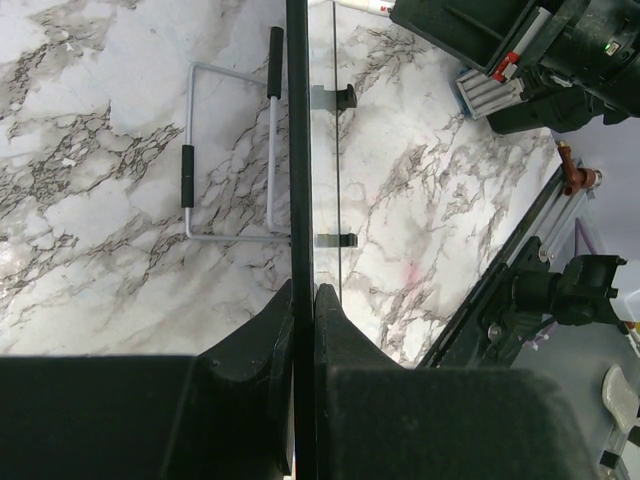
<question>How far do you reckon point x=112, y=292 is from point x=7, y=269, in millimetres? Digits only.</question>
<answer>68</answer>
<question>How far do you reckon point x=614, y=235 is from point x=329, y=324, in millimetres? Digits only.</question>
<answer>885</answer>
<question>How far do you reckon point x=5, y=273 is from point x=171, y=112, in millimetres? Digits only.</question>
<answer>172</answer>
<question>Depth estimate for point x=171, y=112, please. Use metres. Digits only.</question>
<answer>0.330</answer>
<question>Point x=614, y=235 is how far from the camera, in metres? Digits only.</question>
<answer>0.769</answer>
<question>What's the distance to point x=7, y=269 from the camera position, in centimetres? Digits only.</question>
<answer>26.9</answer>
